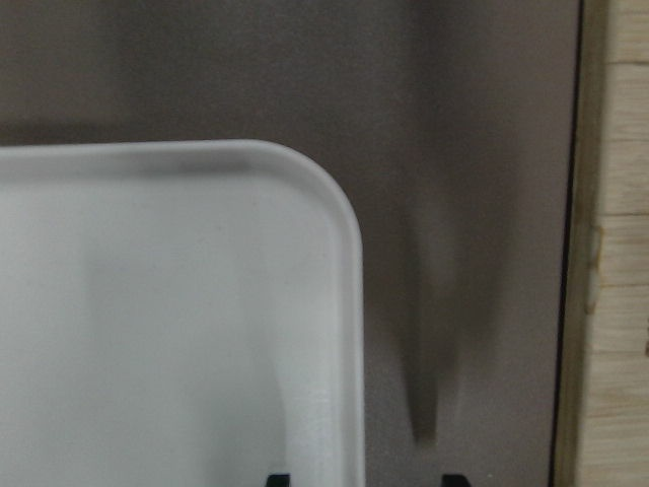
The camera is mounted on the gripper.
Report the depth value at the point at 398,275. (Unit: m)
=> 0.160 metres
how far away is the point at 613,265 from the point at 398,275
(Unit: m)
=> 0.067 metres
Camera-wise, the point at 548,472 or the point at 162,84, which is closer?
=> The point at 162,84
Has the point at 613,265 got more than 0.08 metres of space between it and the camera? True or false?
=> True
